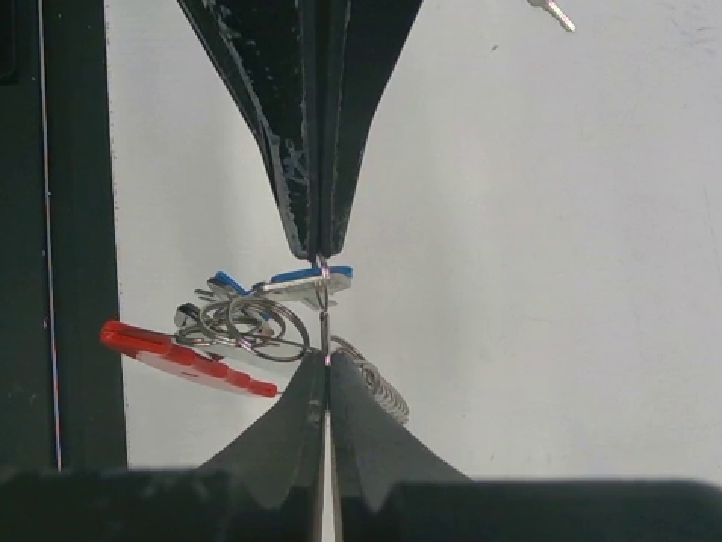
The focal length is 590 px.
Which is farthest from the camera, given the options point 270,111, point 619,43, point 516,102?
point 619,43

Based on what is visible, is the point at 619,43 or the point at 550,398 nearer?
the point at 550,398

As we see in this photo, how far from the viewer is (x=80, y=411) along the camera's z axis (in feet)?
1.036

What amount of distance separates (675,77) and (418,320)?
0.307m

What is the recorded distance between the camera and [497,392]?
1.295ft

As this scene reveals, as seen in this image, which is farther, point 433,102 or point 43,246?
point 433,102

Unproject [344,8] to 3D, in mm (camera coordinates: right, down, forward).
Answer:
(-3, -43, 98)

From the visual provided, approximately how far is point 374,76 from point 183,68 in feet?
0.986

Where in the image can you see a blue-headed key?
(301, 280)

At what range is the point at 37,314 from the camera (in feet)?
1.040

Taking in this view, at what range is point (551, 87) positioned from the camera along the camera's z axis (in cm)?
45.6

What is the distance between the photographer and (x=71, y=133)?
343mm

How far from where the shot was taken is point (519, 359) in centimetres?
40.5

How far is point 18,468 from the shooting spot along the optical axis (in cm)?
30.1

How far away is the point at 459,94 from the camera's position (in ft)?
1.410

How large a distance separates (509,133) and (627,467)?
250 millimetres

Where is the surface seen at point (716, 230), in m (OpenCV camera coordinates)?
(0.280, -0.031, 0.478)

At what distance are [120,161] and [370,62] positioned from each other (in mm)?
283
